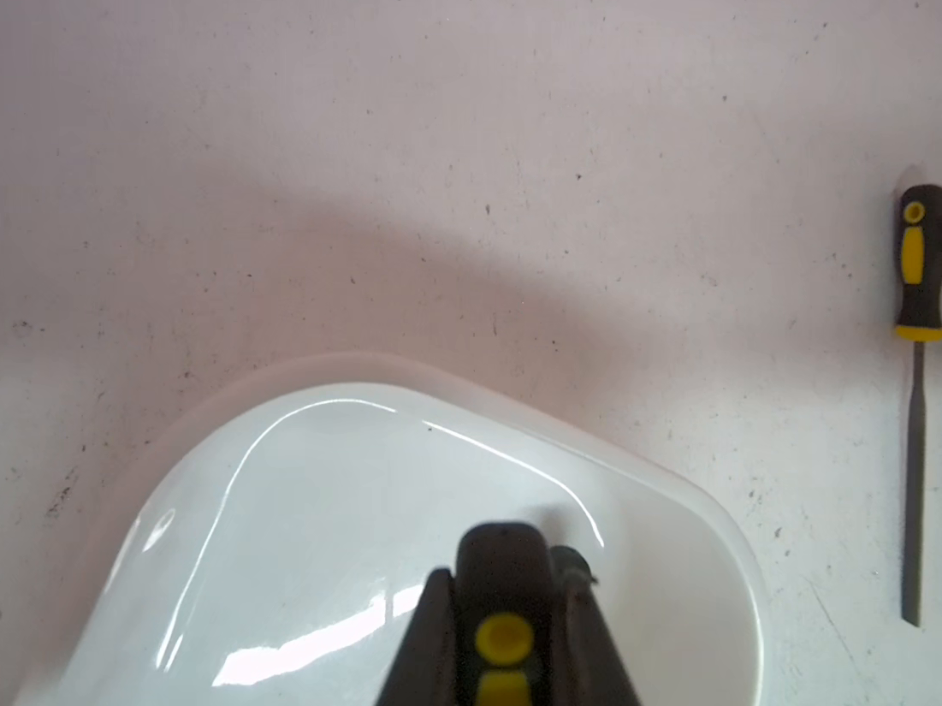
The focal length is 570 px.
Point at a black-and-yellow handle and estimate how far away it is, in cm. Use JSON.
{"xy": [921, 208], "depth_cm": 24.1}
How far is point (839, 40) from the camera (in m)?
0.245
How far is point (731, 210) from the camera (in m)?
0.226
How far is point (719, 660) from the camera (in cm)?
15.8
